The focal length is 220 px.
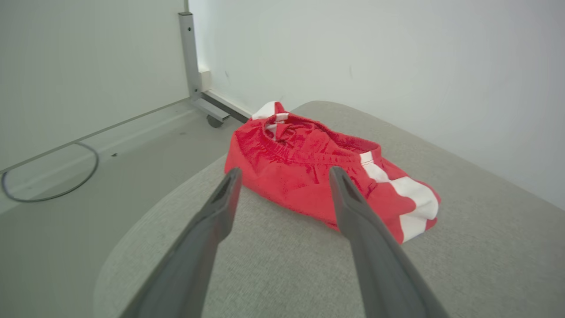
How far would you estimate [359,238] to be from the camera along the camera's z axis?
75 millimetres

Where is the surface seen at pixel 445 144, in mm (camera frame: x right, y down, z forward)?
(405, -61, 519)

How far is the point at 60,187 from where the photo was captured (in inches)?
23.03

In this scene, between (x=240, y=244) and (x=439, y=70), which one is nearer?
(x=240, y=244)

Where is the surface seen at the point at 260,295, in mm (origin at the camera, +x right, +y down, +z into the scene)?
(-19, 107, 178)

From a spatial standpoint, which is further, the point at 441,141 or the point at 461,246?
the point at 441,141

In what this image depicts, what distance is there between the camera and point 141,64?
0.657m

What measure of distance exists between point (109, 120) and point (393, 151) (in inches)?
31.89

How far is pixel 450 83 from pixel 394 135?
0.207 m

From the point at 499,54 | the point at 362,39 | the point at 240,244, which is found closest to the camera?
the point at 240,244

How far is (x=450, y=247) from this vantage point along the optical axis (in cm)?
22.8

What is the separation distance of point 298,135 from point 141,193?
21.88 inches

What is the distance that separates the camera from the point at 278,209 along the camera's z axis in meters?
0.236

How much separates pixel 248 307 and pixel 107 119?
76.2 centimetres

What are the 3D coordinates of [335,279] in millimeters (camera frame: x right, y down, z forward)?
(48, 100, 192)

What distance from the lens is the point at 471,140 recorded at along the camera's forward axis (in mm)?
487

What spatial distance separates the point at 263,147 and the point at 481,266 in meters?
0.281

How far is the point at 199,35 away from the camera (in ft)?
2.553

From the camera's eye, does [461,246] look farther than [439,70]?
No

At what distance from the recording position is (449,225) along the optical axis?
0.248 metres

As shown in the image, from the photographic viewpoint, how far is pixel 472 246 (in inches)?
9.15

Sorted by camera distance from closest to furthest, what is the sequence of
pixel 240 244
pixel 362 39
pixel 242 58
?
pixel 240 244 < pixel 362 39 < pixel 242 58

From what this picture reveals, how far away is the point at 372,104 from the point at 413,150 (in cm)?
24.2
